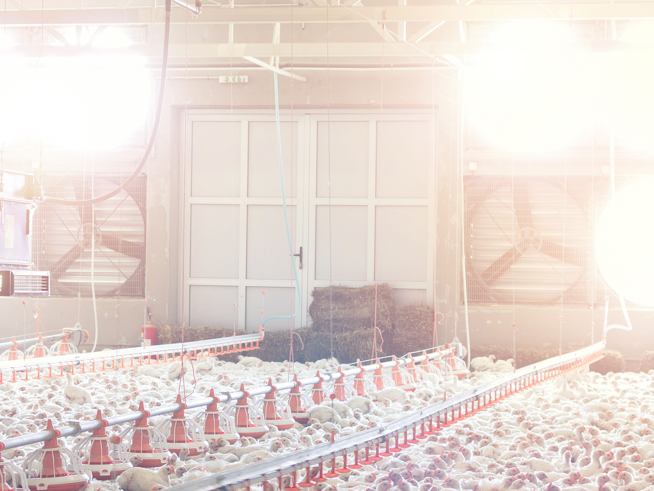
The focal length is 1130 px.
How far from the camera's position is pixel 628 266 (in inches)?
692

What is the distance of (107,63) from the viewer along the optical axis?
17.7 meters

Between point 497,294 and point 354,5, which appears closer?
point 354,5

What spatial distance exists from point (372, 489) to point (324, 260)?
435 inches

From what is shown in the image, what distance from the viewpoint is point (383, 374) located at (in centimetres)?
1335

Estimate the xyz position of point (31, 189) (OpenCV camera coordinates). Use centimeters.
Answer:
(-197, -38, 740)

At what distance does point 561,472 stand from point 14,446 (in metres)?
3.93

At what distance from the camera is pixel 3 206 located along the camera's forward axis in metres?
6.93

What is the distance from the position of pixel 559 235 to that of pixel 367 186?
308cm

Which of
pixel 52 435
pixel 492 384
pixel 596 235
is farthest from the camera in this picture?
pixel 596 235

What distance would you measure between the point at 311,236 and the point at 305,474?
11.2 metres

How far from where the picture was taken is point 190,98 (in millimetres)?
18295

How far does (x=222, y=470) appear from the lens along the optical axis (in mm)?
7310

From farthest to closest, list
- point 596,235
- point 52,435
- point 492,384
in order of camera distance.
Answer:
point 596,235 > point 492,384 > point 52,435

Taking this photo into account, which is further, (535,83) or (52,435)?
(535,83)

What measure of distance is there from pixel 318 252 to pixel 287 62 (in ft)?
10.00

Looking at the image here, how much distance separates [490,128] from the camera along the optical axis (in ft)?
58.7

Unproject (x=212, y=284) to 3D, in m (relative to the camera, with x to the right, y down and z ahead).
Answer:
(-1.87, 0.64, 18.28)

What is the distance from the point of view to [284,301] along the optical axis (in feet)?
59.5

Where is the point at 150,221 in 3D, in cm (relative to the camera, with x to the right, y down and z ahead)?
(-288, -39, 1820)

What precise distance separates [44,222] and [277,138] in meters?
4.15

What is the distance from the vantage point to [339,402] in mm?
10792

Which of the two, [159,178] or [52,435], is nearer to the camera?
[52,435]
